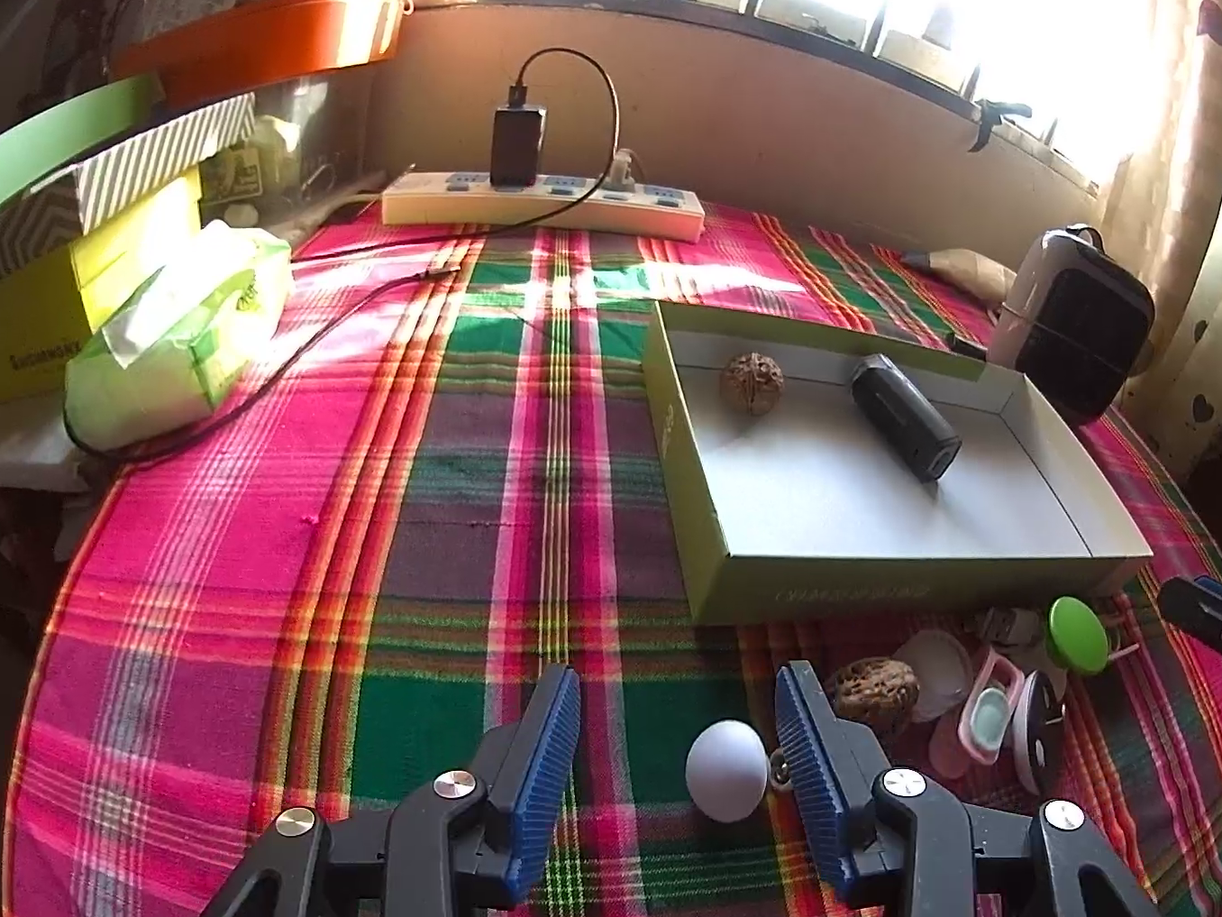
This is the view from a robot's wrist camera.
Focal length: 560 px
In the camera image, which one lacks the other on its left side: the white ball or the power strip?
the power strip

Someone named the side of the white ball that the power strip is on and got it right. Which side did they name, right or left?
left

Ranking the objects by how close they appear to the image's bottom edge, closest first, does the walnut rank above the green disc?
no

If a depth image from this camera shows near things brighter, would the power strip appear darker than the black cylinder at column 905, row 428?
yes

From the camera's view, is it untrue that the green disc is not to the right of the walnut?
yes

